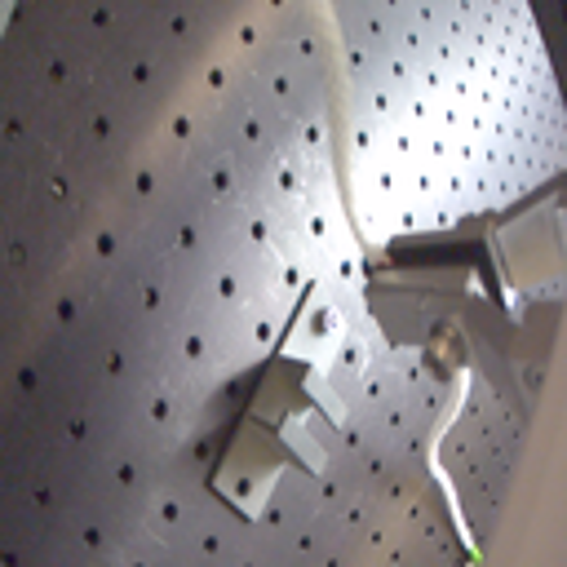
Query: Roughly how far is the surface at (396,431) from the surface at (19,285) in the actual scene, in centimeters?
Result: 21.4
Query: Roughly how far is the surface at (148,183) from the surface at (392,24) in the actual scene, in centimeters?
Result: 16.7
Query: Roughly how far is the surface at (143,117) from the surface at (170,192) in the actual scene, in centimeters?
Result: 2.6
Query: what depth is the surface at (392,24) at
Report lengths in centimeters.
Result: 26.5
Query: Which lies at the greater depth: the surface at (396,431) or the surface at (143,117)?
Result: surface at (396,431)
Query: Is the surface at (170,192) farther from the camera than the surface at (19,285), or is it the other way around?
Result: surface at (170,192)
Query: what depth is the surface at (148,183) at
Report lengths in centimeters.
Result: 19.8
